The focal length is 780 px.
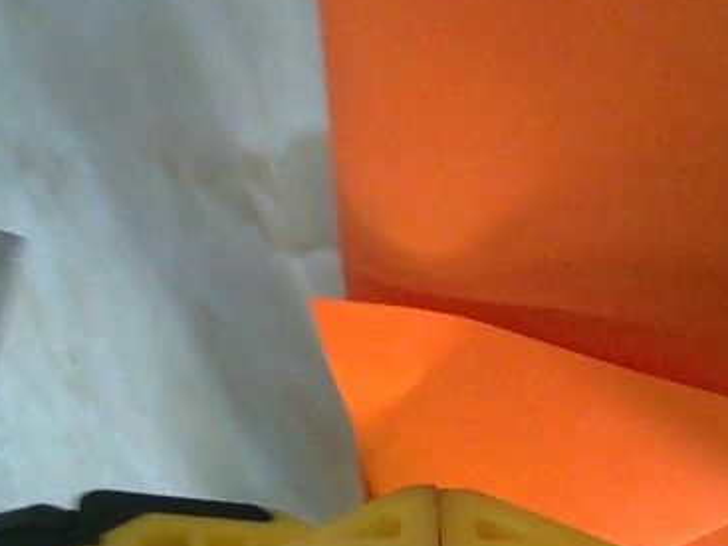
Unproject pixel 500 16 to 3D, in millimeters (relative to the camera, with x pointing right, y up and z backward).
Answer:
(20, 37, -110)

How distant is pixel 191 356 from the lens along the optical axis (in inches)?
8.29

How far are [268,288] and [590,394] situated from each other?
8.2 centimetres

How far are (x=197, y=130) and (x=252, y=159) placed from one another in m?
0.02

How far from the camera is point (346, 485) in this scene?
17.2 cm

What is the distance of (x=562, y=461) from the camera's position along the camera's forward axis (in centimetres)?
12.3

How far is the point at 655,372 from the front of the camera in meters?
0.11

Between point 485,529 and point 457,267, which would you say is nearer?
point 485,529

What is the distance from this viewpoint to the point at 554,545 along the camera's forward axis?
0.07 metres

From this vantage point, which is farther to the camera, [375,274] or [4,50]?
[4,50]

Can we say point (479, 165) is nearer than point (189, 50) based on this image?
Yes

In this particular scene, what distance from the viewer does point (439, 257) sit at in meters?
0.13

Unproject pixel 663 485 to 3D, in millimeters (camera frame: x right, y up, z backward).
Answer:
(43, -30, -110)

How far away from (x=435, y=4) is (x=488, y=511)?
0.07m

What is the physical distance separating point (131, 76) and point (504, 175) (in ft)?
0.38

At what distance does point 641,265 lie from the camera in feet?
0.34

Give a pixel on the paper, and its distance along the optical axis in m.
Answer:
(653,46), 0.094 m

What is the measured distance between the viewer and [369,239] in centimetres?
14.5
